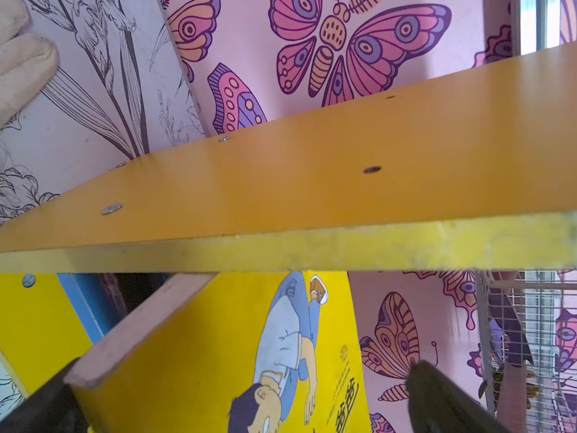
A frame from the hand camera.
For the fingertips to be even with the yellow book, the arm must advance 0.009 m.
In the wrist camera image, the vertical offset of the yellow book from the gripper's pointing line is 0.016 m down.
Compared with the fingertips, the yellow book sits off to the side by 0.010 m left.
